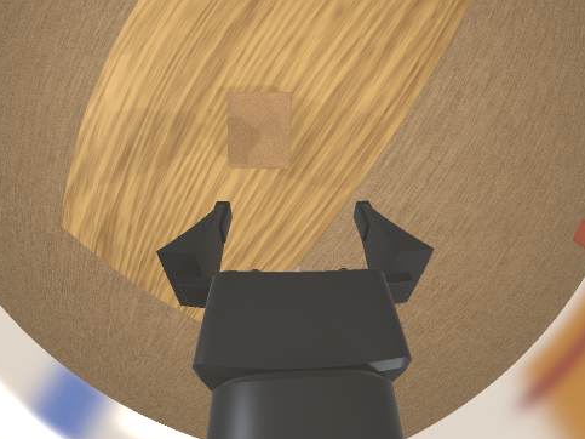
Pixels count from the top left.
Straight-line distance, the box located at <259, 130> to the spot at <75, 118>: 63 in.
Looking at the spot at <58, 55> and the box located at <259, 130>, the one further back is the spot at <58, 55>.
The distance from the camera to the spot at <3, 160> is 45 in.
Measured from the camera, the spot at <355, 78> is 13 in away.
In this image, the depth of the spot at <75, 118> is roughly 43 in.
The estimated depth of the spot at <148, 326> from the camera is 68 in.
